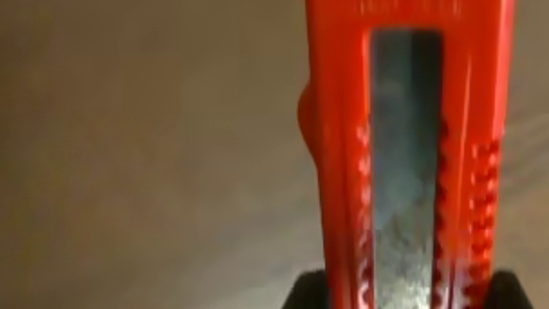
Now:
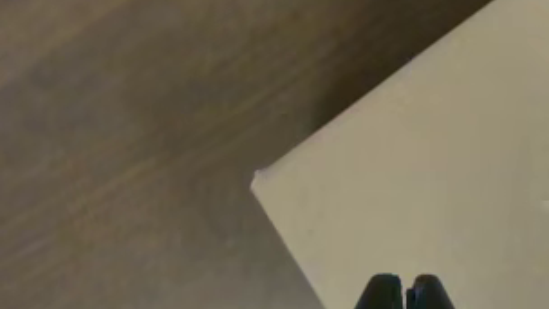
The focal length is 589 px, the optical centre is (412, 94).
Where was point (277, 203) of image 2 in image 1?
out of view
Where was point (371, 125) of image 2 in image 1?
out of view
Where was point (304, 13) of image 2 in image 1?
out of view
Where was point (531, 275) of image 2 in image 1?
out of view
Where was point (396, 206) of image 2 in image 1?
out of view
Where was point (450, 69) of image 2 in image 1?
out of view
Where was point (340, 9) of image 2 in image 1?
out of view
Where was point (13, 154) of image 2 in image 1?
out of view
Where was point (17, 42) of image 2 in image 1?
out of view
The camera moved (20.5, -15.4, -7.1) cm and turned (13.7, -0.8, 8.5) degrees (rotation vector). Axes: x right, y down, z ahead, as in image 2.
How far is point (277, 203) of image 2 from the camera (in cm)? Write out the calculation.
Match in image 1: out of view, so can't triangulate
Estimated depth ~ 23.5 cm
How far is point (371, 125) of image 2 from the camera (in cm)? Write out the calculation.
Match in image 1: out of view, so can't triangulate
Estimated depth ~ 23.5 cm
